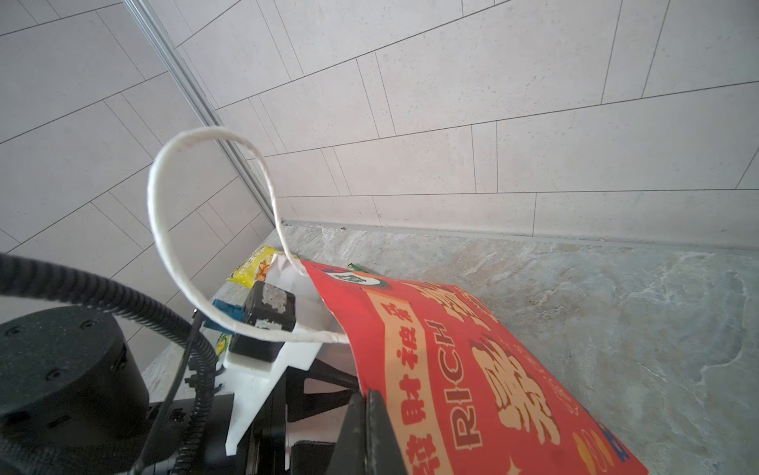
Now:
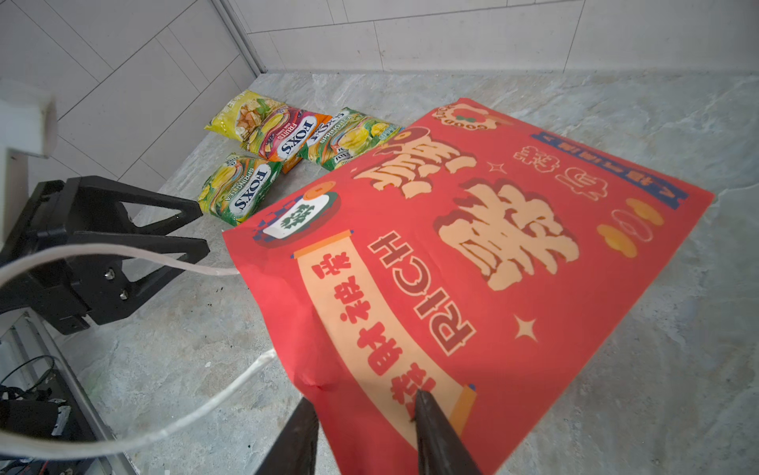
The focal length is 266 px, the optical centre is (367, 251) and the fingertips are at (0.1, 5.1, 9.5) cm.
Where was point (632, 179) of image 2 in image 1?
[593, 418]
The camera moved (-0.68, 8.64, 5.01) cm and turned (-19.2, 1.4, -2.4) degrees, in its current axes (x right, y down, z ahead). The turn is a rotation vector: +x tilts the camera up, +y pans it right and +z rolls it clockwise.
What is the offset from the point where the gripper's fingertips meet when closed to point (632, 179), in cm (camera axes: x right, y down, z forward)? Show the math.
Same point in image 1: (593, 418)
Lens distortion: small, but non-square pixels can throw off triangulation
Estimated depth ~ 16.2 cm
Right of the camera ~ 16.1 cm
Down from the camera ~ -4.1 cm
From the fingertips = (right, down, depth) - fingertips = (16.1, -4.1, 16.2) - (0.1, 5.1, 9.5) = (16.0, -9.2, 6.7) cm
Is that point where the fingertips would close? no
